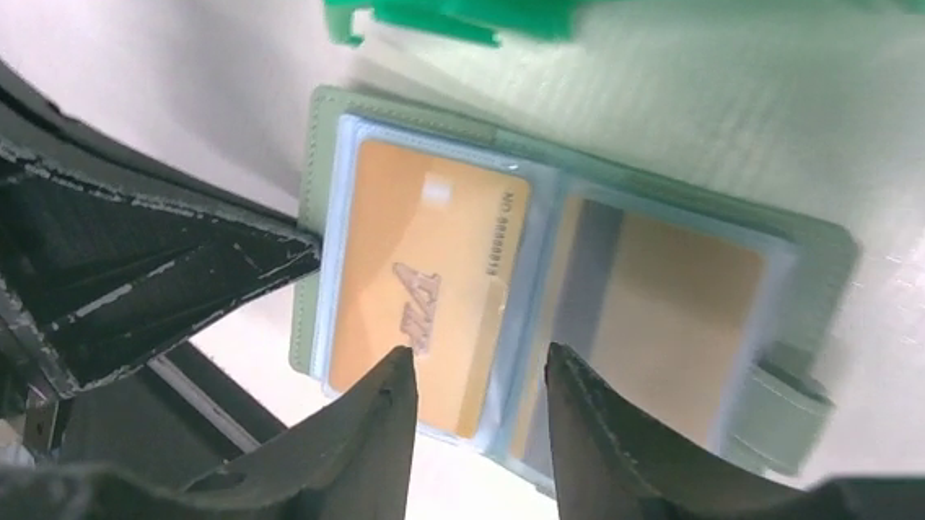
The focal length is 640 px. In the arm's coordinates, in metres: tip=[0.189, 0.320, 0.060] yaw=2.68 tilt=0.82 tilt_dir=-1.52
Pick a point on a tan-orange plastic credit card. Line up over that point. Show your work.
Tan-orange plastic credit card: at (437, 222)
Spot straight below the gripper: (544, 323)
Gap right in the image ≈ -0.033 m
Gap up in the image ≈ 0.028 m
Image right, in the arm's axes = (cos(yaw), sin(yaw)) = (cos(2.68), sin(2.68)) = (-0.895, 0.445)
Image up, in the arm's axes = (-sin(yaw), cos(yaw)) = (-0.445, -0.895)
Move = gap right × image right + gap up × image up = -0.033 × (-0.895, 0.445) + 0.028 × (-0.445, -0.895) = (0.017, -0.040) m
Target = tip + move = (0.189, 0.320) + (0.017, -0.040) = (0.206, 0.280) m
Length of the move = √(0.017² + (-0.040)²) = 0.043 m
Already lined up (within 0.02 m)? 0.043 ≥ 0.02, so no
